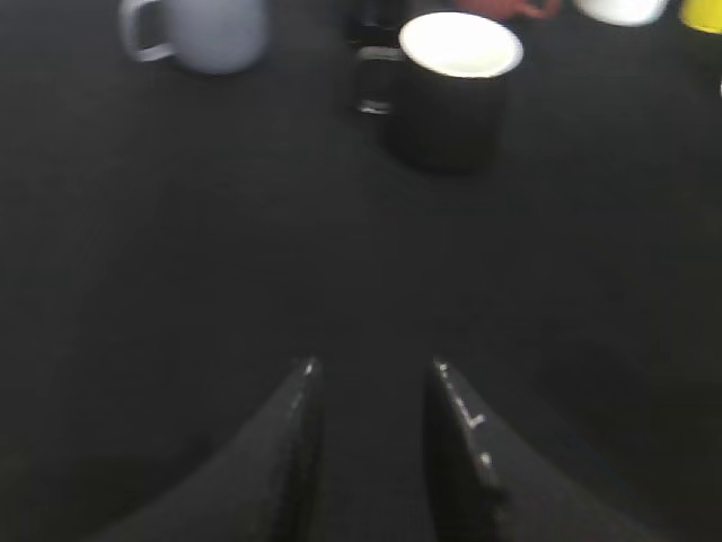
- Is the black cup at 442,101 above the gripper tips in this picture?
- yep
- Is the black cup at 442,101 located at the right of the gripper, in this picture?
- yep
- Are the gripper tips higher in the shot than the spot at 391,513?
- yep
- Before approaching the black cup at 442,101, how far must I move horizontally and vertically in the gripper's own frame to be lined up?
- 5 cm to the right / 3 cm up
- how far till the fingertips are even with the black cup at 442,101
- 29 cm
